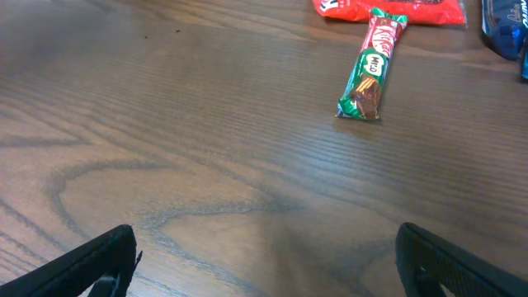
offset fingertips→the Oreo packet located at column 510, row 21, gripper frame, all three axes
Give it in cm. Use a full sentence.
The move that takes the tool tip to the Oreo packet located at column 510, row 21, in its own frame, is 22.2 cm right, 7.5 cm up and 19.4 cm forward.

